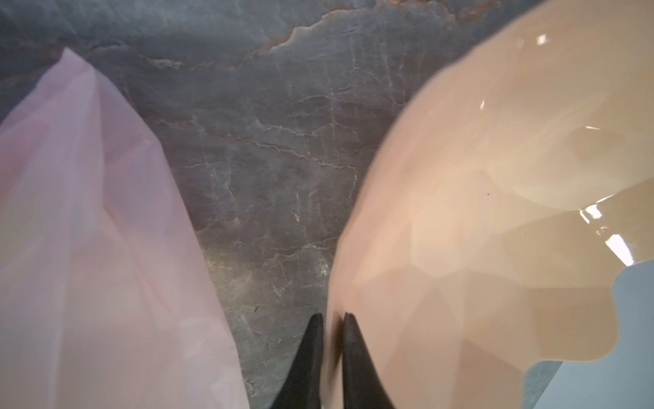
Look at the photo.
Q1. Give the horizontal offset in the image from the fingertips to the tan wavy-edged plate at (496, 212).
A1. 11.3cm right

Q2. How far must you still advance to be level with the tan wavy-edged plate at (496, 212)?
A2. 7.5cm

